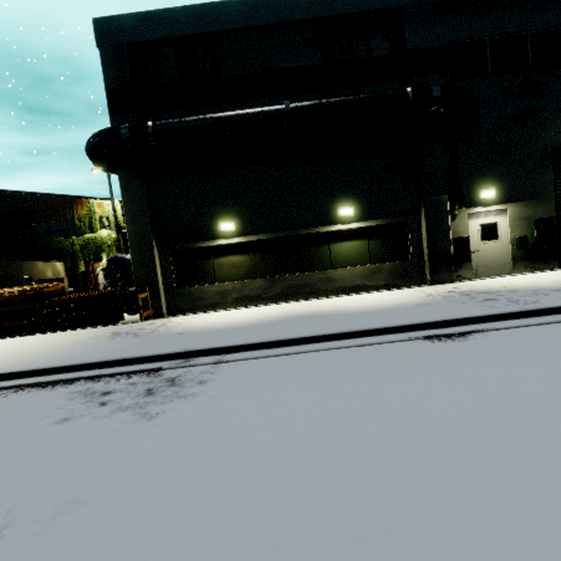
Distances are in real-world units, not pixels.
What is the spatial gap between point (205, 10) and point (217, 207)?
22.6ft

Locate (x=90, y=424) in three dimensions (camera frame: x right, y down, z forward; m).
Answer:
(-2.88, 2.18, 5.91)

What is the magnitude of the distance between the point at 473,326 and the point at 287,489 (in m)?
6.53

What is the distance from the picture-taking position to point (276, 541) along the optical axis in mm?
3139

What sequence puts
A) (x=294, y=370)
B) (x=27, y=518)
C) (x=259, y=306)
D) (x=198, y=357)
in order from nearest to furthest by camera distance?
1. (x=27, y=518)
2. (x=294, y=370)
3. (x=198, y=357)
4. (x=259, y=306)

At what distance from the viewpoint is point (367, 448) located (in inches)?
173

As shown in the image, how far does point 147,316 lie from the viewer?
14956 mm

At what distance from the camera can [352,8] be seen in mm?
14171

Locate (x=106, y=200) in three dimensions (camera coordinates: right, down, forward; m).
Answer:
(-14.13, -6.42, 31.71)

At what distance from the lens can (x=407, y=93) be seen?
44.3 feet

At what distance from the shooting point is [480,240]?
15325mm

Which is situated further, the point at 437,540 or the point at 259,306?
the point at 259,306

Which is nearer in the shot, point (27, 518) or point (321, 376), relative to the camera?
point (27, 518)

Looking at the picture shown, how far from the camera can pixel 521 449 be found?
4071 millimetres

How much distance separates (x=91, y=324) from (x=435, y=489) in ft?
44.0

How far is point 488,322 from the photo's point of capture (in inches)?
351

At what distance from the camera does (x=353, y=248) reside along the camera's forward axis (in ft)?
50.1

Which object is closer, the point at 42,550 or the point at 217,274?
the point at 42,550

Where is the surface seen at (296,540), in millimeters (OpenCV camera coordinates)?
(120, 2044, 3135)

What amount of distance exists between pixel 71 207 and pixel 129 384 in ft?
95.0

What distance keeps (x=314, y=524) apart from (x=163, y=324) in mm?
10451

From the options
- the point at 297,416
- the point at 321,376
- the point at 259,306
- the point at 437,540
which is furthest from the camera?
the point at 259,306

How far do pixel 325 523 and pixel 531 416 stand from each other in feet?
9.63
